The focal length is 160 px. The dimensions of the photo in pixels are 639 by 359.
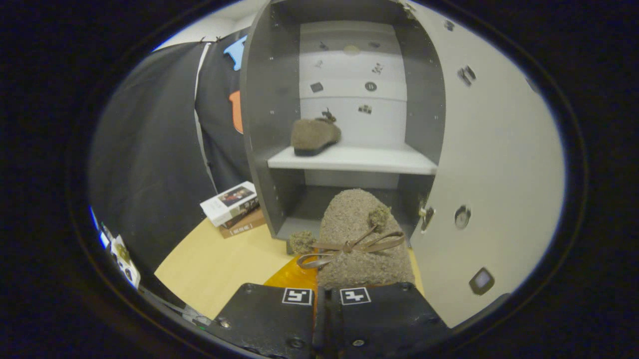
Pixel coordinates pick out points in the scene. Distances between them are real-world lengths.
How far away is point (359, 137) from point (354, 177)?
16.9cm

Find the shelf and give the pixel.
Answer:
(359, 158)

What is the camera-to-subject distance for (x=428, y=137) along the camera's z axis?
1.046ft

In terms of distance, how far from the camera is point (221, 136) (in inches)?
29.93

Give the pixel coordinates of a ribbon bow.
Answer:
(349, 247)

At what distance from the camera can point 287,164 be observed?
1.024 ft

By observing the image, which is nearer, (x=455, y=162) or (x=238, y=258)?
(x=455, y=162)

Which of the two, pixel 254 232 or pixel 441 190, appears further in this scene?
pixel 254 232

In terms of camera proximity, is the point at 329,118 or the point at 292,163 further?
the point at 329,118

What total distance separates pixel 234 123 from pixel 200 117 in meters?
0.306

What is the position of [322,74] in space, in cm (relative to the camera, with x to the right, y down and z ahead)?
(-0.5, -41.3, 42.1)

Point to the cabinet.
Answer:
(259, 124)

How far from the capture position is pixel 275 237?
0.370 m

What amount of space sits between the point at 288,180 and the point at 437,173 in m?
0.375

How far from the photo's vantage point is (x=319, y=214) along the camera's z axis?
0.447 m

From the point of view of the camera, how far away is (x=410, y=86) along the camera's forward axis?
0.361 meters

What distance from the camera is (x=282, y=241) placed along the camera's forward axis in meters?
0.507

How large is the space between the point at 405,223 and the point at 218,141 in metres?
1.018

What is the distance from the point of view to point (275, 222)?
36.9 centimetres

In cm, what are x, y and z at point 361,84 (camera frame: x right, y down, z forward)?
(12.1, -36.6, 42.2)

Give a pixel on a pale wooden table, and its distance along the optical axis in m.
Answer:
[214, 264], 0.364 m
